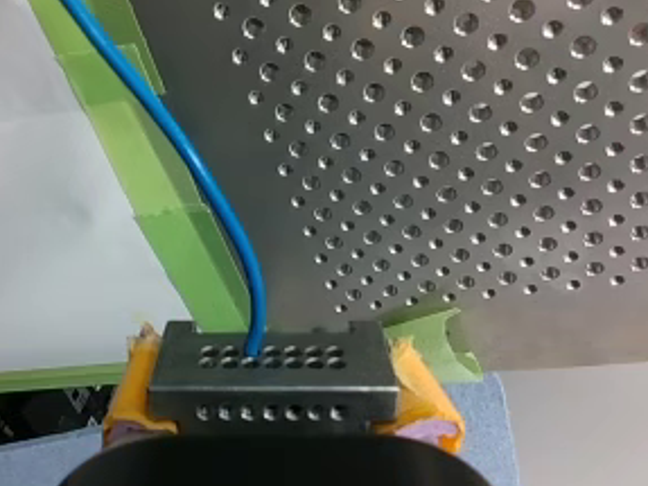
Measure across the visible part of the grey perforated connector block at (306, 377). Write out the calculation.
Actual size ~ 3.8 cm
Edges: (154, 377), (393, 377)
Apparent size = 393 - 154 = 239 px
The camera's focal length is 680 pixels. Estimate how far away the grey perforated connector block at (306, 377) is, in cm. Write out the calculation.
Distance = focal length * actual size / apparent size = 680 * 3.8 / 239 = 10.8 cm
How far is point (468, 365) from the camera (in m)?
0.391
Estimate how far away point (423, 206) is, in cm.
32.7
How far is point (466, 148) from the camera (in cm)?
30.1
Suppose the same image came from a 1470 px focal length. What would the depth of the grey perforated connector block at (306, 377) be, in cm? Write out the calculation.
Distance = focal length * actual size / apparent size = 1470 * 3.8 / 239 = 23.4 cm
